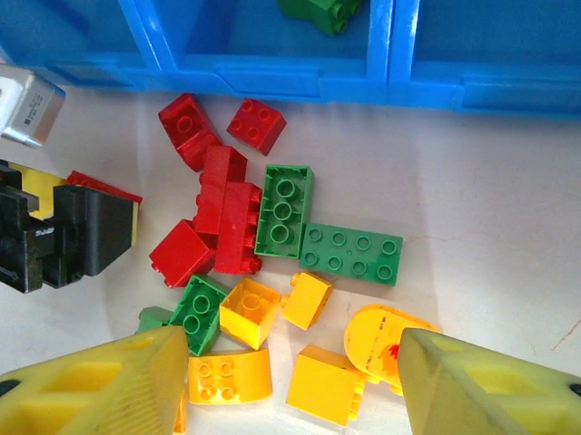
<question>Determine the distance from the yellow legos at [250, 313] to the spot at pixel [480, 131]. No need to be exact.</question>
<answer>20 cm</answer>
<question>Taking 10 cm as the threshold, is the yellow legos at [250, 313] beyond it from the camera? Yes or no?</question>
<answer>yes</answer>
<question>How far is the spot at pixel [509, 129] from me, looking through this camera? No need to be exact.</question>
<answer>23 cm</answer>
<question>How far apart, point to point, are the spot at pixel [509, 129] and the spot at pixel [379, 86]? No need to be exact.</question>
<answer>10 cm</answer>
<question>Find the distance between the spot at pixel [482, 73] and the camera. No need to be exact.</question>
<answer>19 cm</answer>
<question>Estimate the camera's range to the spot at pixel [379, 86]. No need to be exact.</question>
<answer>21 cm</answer>
